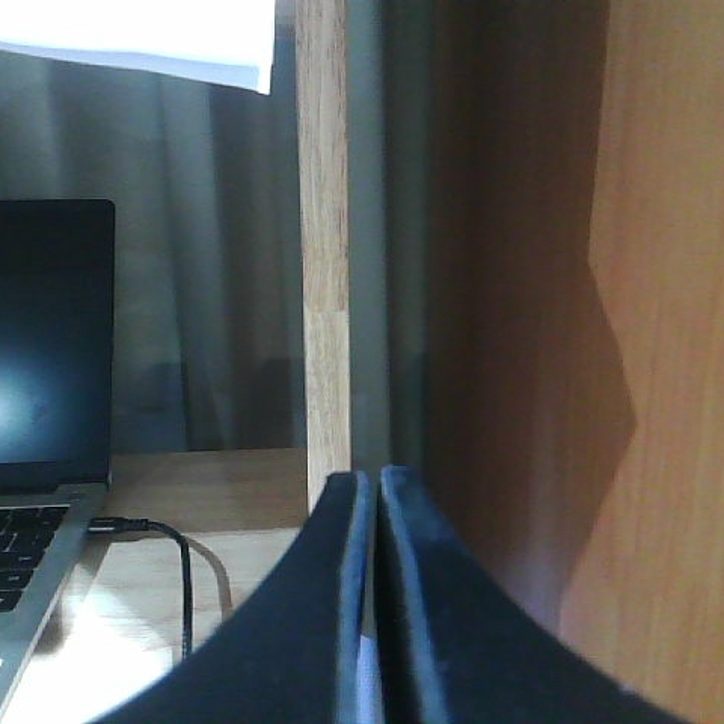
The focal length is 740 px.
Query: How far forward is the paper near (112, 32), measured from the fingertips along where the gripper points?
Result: approx. 0.11 m
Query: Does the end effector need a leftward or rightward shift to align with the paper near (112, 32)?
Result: left
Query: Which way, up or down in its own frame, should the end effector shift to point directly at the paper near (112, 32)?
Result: up
